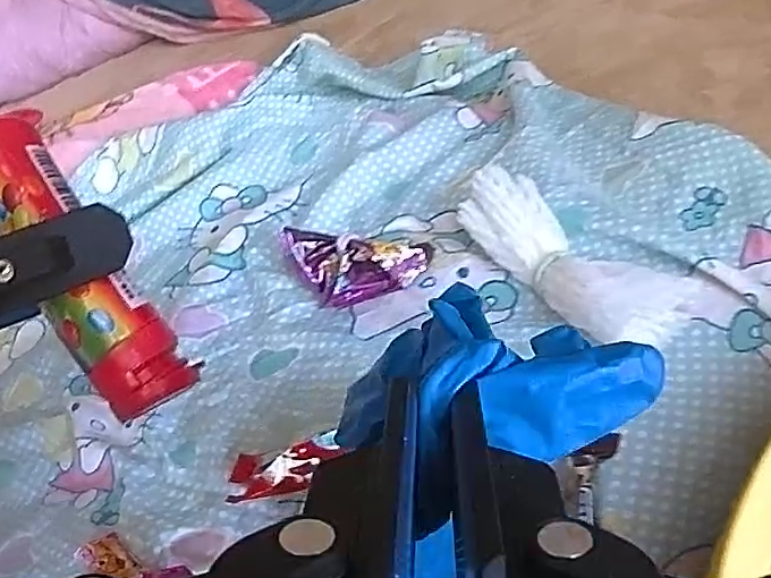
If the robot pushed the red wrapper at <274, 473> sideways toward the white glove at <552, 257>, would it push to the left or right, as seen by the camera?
right
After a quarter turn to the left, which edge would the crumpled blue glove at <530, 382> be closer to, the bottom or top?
top
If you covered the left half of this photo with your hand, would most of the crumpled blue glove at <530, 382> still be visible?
yes
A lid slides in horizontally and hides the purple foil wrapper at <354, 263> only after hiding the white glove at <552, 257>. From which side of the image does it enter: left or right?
right
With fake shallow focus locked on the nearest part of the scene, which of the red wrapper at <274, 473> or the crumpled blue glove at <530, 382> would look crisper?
the crumpled blue glove
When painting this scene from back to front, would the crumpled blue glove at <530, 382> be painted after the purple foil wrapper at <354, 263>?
yes
